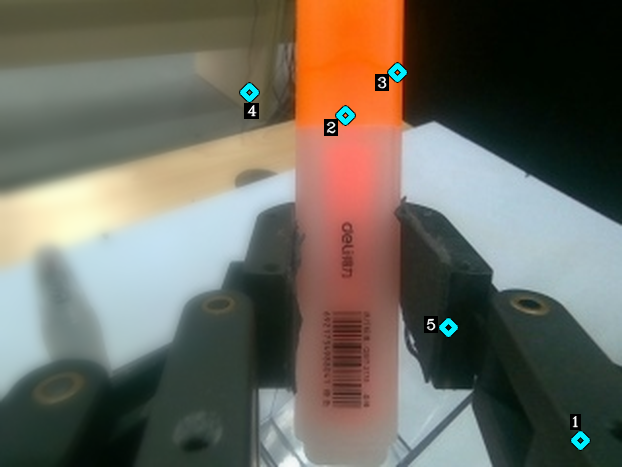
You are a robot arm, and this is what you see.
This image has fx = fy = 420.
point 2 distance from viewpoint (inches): 3.7
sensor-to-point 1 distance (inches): 1.8
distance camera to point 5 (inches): 3.1
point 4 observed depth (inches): 71.8
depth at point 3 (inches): 3.7
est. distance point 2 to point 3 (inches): 0.6
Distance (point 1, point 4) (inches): 75.1
